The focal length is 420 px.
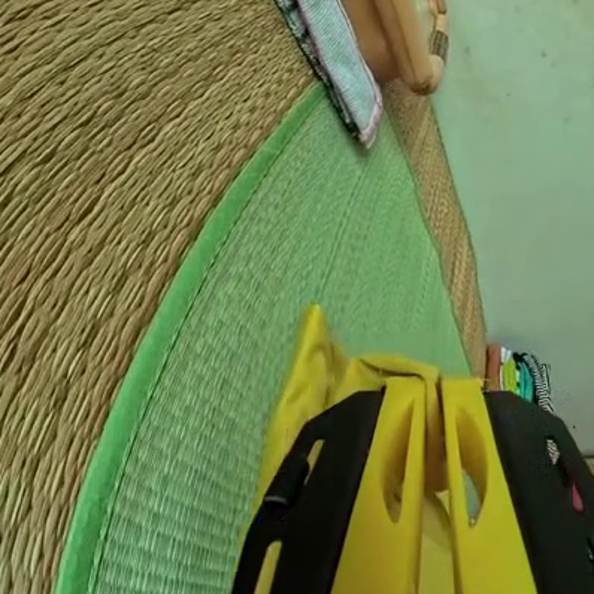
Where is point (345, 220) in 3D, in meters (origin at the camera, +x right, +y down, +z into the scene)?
(0.044, -0.074, 0.408)

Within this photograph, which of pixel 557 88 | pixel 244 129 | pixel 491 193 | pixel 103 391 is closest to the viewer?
pixel 103 391

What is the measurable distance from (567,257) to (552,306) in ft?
0.722

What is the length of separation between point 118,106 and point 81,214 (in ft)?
0.189

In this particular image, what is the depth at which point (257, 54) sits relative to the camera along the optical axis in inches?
11.70

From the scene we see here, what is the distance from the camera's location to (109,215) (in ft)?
0.601

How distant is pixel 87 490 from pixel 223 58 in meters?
0.251

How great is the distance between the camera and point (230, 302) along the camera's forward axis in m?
0.246

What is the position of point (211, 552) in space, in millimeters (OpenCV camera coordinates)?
(-51, 124, 190)

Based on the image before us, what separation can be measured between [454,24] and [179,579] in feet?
3.022

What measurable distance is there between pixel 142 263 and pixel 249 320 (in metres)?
0.082

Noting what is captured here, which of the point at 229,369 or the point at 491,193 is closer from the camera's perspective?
the point at 229,369

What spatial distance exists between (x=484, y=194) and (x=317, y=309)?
2.747ft

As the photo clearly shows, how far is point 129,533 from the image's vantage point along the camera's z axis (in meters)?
0.155

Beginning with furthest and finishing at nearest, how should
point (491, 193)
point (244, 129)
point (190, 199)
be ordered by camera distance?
1. point (491, 193)
2. point (244, 129)
3. point (190, 199)

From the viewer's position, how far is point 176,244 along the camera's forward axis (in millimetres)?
218

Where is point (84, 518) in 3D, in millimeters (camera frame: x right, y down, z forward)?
(-87, 76, 140)

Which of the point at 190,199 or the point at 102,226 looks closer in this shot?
the point at 102,226

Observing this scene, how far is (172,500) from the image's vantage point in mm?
179

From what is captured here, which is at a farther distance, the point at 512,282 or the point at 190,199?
the point at 512,282

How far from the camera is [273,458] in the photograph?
0.804 feet

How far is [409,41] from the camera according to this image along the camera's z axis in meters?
0.406

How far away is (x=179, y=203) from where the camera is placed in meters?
0.222
